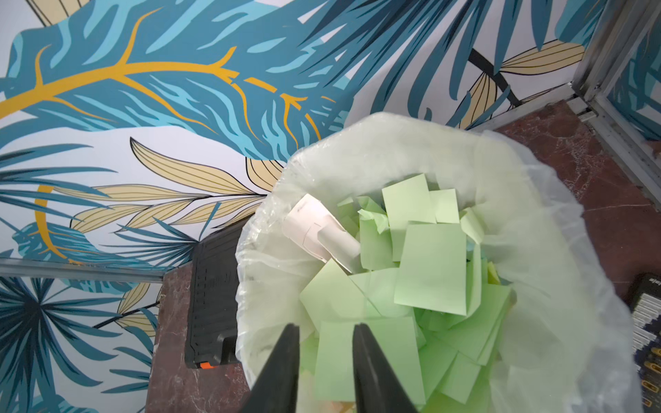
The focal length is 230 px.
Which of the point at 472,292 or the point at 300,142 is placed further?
the point at 300,142

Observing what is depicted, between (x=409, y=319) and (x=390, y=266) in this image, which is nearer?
(x=409, y=319)

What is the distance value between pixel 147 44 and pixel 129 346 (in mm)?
855

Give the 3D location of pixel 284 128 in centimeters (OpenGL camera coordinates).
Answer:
(-6.5, 11.3, -37.6)

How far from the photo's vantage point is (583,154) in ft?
1.09

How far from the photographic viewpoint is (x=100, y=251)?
621 mm

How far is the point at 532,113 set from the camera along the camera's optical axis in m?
0.39

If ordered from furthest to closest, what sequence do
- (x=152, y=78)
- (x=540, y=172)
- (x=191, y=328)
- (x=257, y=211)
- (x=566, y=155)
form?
(x=191, y=328), (x=566, y=155), (x=152, y=78), (x=257, y=211), (x=540, y=172)

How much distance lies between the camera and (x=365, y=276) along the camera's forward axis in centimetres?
21.6

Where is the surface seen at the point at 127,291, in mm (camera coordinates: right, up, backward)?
(-653, -272, -763)

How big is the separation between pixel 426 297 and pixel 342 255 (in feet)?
0.27

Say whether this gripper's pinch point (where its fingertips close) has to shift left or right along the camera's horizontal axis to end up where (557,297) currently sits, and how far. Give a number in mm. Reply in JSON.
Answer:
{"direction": "right", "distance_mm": 107}

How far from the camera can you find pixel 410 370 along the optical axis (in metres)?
0.16

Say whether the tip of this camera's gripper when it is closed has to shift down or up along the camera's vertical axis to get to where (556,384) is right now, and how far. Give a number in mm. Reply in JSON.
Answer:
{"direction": "down", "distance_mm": 20}

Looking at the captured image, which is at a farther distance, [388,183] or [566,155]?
[566,155]

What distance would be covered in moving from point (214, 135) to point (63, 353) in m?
0.73

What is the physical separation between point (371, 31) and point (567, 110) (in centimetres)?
33.5

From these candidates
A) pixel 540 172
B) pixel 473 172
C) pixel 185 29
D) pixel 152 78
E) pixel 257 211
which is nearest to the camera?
pixel 540 172

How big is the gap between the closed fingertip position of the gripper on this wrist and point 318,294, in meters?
0.13

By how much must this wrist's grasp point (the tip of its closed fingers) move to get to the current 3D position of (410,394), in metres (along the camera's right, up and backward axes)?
(0.055, -0.065, -0.056)

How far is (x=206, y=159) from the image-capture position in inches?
15.99

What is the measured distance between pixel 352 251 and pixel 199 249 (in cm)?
52.4

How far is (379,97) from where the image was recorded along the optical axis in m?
0.35

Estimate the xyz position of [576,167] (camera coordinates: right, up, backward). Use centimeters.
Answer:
(36.2, 4.8, -33.3)

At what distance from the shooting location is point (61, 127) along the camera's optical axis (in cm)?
31.1

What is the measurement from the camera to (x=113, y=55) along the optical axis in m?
0.25

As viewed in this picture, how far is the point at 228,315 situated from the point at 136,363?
510 millimetres
